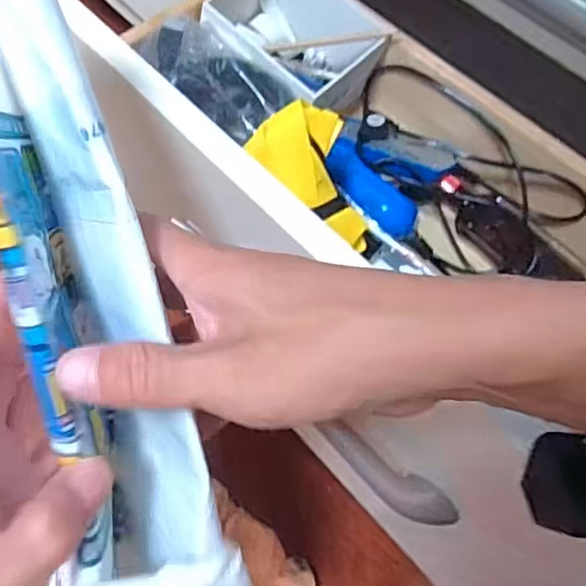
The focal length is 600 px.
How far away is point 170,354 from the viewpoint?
0.210 metres

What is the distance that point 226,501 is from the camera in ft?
1.984

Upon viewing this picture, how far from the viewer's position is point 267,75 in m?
0.442

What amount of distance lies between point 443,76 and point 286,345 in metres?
0.359

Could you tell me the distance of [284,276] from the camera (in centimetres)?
21.7

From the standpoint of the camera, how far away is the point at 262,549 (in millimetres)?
599

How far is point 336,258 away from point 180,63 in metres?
0.207

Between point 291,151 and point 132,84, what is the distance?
11.0 cm

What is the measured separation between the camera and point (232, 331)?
0.218 metres

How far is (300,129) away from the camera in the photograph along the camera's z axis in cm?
37.8

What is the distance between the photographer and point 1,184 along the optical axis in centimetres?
20.7

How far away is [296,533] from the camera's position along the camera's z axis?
0.656 m

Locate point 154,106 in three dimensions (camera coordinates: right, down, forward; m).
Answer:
(-0.082, -0.110, 0.328)

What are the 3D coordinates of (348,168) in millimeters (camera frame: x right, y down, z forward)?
(40, -106, 495)

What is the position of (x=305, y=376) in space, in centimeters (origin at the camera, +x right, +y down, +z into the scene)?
(0.1, 2.3, 20.5)
